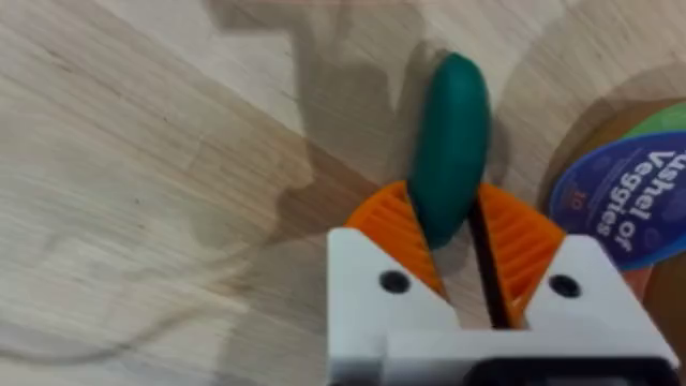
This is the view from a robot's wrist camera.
<question>In this picture, how far from the camera is the spot at pixel (278, 293), in centimeters?</question>
<answer>14.9</answer>
<question>How far from the camera would you say the spot at pixel (53, 108) is, in centimeters?</question>
<answer>11.0</answer>
<question>Is the spot at pixel (241, 183) less than 20 cm away from where the picture was taken? True or false?</question>
<answer>True</answer>
<question>Quick one: depth of the spot at pixel (329, 165), in centimeters?</question>
<answer>13.9</answer>
<question>What distance is the spot at pixel (193, 154) from the camera at, in centimeters?</question>
<answer>12.5</answer>
